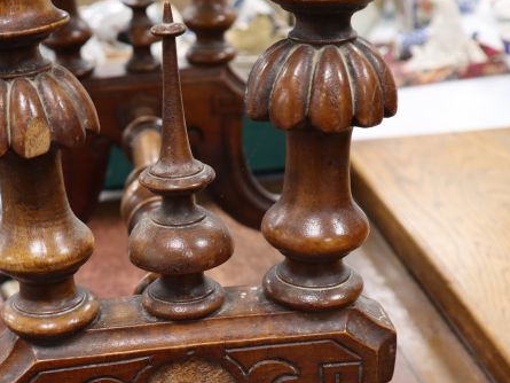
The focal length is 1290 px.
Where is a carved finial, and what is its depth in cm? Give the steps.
Position in the image: (178, 211)
Edges: (166, 2), (185, 317)
Span in pixels = √((185 - 166)² + (317 - 2)²) = 316 px
Actual span ≈ 22.1 cm
Distance = focal length · actual span / span in pixels = 1290 · 22.1 / 316 = 90.2 cm
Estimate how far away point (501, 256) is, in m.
1.36
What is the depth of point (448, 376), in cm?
128.5
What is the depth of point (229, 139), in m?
1.39
